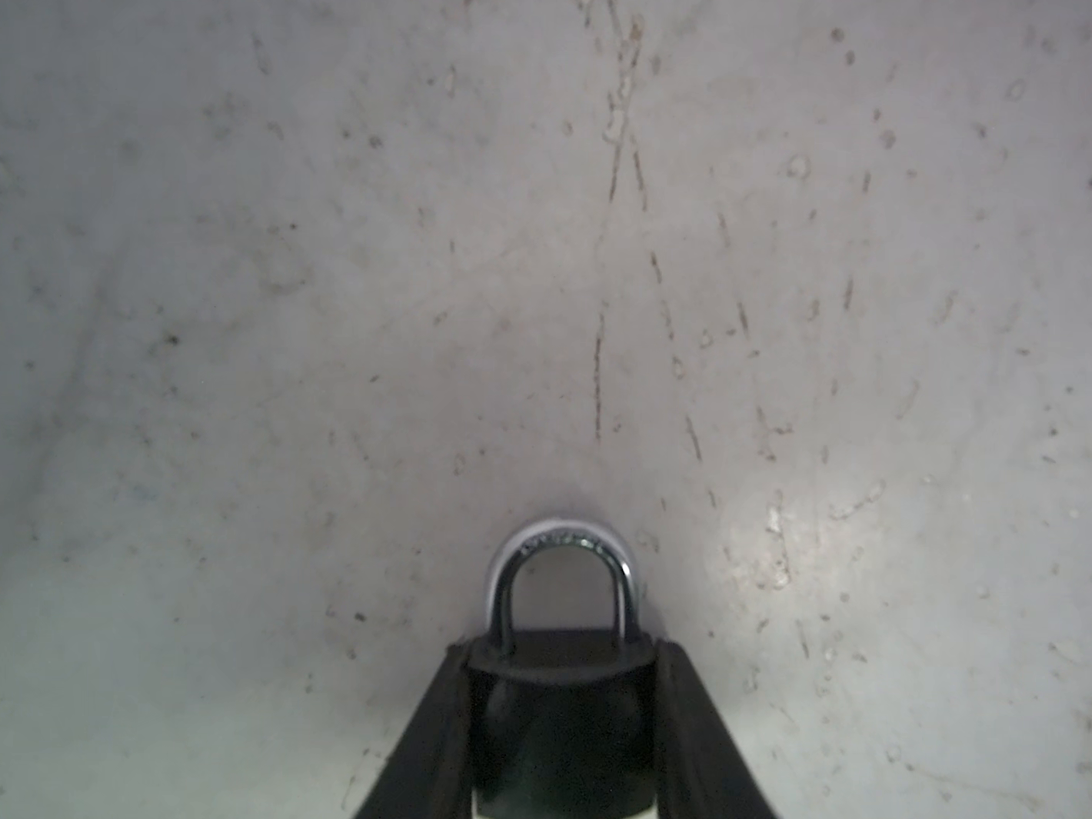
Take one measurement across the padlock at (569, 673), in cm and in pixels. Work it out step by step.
Actual span ≈ 3.0 cm
Edge pixels: (471, 673), (654, 673)
Apparent span = 654 - 471 = 183 px
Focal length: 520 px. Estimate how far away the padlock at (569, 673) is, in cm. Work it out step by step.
Depth = focal length × actual span / apparent span = 520 × 3.0 / 183 = 8.5 cm
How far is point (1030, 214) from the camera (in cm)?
8.4
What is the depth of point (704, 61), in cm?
8.1
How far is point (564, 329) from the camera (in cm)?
8.8
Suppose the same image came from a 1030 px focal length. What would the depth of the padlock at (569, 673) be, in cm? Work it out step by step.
Depth = focal length × actual span / apparent span = 1030 × 3.0 / 183 = 16.9 cm
